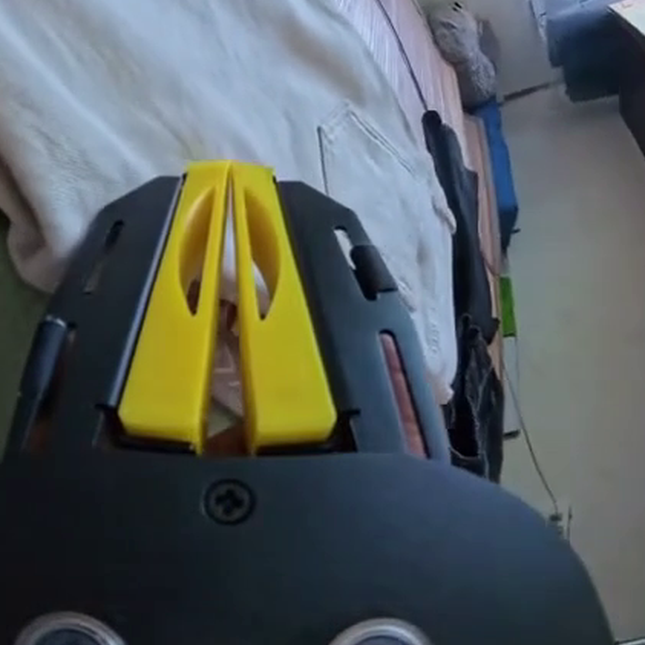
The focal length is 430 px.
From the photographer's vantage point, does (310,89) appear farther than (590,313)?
No

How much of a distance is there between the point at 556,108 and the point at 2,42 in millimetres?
2618

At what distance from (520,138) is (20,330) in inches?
97.02

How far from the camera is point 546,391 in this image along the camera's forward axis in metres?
1.566

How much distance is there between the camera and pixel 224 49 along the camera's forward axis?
24.6cm

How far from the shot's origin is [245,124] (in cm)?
26.1

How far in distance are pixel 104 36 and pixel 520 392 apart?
1738 millimetres

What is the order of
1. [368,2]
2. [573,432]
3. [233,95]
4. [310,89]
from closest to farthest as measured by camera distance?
[233,95]
[310,89]
[368,2]
[573,432]

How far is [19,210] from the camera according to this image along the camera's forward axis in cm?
13.2

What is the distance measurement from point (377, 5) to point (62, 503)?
3.360 feet

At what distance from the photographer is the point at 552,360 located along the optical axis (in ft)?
5.236

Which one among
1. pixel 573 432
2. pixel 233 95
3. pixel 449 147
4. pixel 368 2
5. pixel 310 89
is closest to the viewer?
pixel 233 95

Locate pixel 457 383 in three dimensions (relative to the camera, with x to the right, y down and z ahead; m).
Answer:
(0.213, 0.104, 0.695)

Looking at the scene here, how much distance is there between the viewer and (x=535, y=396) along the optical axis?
1579mm

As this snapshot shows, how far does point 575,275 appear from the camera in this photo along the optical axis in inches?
65.70

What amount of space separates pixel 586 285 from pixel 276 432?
189.9 centimetres

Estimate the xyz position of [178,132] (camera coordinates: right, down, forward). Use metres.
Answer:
(-0.076, -0.099, 0.204)

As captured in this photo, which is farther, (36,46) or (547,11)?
(547,11)

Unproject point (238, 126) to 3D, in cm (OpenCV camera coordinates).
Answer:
(-5.3, -12.4, 25.1)

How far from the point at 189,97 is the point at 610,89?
2333mm

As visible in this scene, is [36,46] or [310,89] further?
[310,89]

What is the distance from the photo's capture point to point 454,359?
0.568 m

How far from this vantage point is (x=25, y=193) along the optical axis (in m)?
0.124
